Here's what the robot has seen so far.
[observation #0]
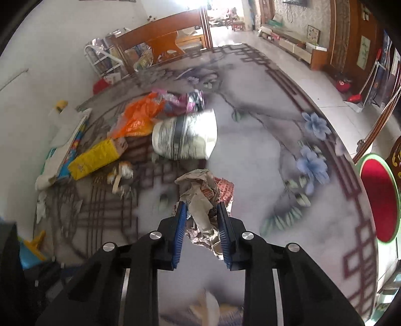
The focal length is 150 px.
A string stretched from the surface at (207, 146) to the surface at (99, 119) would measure 39.5 cm.
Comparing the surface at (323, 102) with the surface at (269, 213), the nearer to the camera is the surface at (269, 213).
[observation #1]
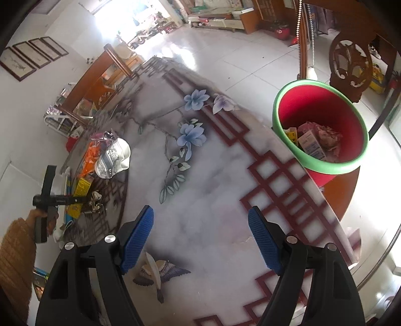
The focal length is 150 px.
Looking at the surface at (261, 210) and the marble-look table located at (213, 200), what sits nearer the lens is the surface at (261, 210).
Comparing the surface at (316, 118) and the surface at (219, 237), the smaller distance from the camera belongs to the surface at (219, 237).
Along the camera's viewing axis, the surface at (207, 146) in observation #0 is 22.2 cm out.
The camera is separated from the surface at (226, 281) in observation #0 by 14.1 cm.
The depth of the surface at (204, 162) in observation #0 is 22.4 cm.
